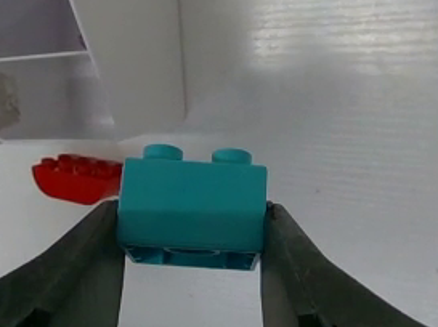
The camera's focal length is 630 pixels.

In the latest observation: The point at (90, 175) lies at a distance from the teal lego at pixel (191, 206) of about 27.6 centimeters.
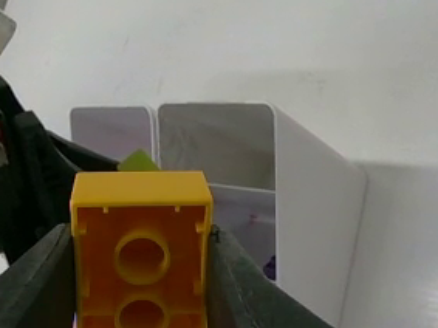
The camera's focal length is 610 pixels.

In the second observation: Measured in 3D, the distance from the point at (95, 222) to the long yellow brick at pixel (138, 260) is 1.4 centimeters.
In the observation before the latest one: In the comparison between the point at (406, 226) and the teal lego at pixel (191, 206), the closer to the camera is the teal lego at pixel (191, 206).
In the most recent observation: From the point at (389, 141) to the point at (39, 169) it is 26.8 centimeters.
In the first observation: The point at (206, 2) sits 37.0 centimeters from the camera.
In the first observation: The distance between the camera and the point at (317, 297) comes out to 8.9 centimeters.
